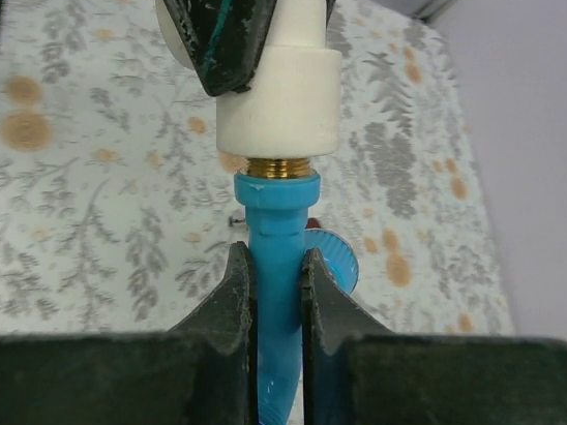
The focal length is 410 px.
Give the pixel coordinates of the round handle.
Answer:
(339, 262)

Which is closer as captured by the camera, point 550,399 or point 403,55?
point 550,399

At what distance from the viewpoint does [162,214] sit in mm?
401

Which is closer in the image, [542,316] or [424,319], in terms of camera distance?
[424,319]

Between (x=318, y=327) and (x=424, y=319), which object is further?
(x=424, y=319)

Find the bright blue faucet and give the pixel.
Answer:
[278,219]

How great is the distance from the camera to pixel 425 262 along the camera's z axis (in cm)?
57.6

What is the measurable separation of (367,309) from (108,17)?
445mm

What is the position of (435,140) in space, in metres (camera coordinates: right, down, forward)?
(0.255, -0.122, 0.675)

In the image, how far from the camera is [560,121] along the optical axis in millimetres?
603

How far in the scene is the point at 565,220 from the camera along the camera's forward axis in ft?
1.94

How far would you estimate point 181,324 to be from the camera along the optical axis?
82 millimetres

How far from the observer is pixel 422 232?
59.1cm

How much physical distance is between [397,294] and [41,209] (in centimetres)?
41.6

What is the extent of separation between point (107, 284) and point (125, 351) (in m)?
0.36

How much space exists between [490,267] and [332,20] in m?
0.47

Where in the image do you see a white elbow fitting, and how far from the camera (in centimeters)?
[275, 95], 10.6 centimeters

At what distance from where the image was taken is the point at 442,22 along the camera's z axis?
0.80 meters

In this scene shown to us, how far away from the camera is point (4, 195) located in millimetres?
337

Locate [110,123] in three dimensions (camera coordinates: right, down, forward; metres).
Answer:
(-0.171, -0.088, 0.400)
